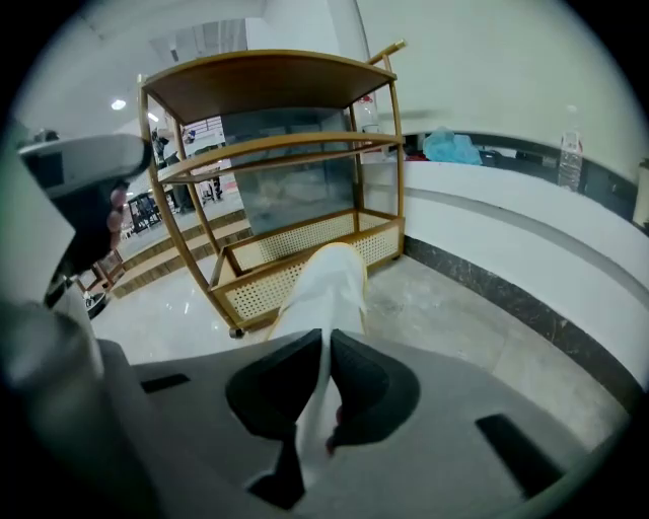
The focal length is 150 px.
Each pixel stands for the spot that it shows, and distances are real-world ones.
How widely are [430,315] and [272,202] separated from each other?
67.8 centimetres

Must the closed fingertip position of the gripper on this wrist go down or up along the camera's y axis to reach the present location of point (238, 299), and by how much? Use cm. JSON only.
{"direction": "down", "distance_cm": 6.6}

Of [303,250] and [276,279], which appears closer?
[276,279]

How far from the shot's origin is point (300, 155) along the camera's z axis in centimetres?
52.1

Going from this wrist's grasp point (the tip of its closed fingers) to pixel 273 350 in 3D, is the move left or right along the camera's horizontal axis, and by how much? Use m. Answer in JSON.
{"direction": "left", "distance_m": 0.021}

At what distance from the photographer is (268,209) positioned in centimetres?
57.7

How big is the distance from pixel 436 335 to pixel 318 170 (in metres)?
0.72

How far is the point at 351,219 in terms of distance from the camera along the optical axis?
2.496ft

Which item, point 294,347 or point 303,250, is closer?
point 294,347

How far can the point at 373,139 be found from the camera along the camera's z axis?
336 millimetres

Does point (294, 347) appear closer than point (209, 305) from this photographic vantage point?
Yes

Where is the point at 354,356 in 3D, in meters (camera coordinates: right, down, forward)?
(0.016, 0.057, 0.074)

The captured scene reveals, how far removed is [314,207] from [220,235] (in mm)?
834

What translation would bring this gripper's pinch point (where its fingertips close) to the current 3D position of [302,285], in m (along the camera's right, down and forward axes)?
(-0.019, -0.017, 0.061)

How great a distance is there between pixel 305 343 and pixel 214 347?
505 mm

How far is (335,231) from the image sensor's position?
74.5 cm

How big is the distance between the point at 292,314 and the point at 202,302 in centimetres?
68.2

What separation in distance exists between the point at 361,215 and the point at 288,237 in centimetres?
37.0

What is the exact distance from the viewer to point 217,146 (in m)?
1.34

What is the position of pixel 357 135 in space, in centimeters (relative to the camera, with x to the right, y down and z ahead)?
(7.8, -29.2, 31.6)

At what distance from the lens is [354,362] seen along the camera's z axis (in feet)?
0.24

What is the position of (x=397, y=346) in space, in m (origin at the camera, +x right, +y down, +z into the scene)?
(0.041, 0.054, 0.075)

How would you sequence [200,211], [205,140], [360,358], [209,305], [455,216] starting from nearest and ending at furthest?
[360,358], [455,216], [200,211], [209,305], [205,140]

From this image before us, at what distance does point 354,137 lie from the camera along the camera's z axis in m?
0.31

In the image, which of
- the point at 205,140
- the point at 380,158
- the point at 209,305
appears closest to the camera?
the point at 209,305

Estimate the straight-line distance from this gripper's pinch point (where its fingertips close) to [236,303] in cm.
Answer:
33.8

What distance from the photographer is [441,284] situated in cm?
45.6
